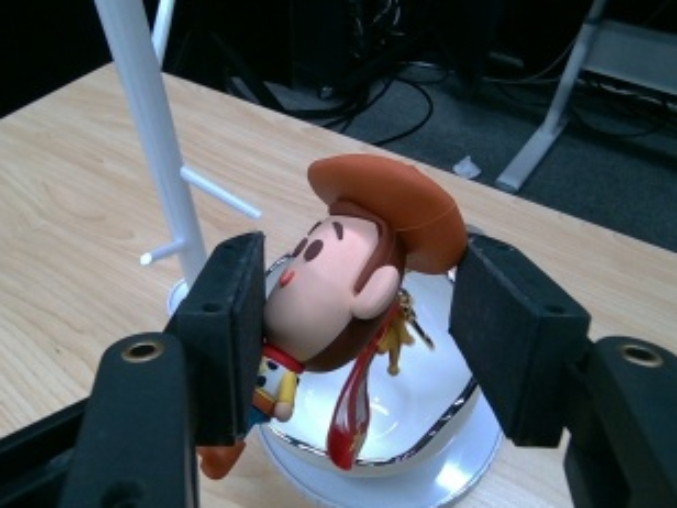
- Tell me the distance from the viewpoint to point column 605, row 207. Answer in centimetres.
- 142 cm or so.
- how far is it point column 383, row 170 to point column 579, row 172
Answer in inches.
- Just about 64 in.
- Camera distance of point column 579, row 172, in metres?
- About 1.52 m.
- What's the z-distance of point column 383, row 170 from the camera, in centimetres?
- Somewhere near 9 cm.
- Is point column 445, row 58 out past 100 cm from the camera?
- yes
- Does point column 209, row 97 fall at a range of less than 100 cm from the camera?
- yes
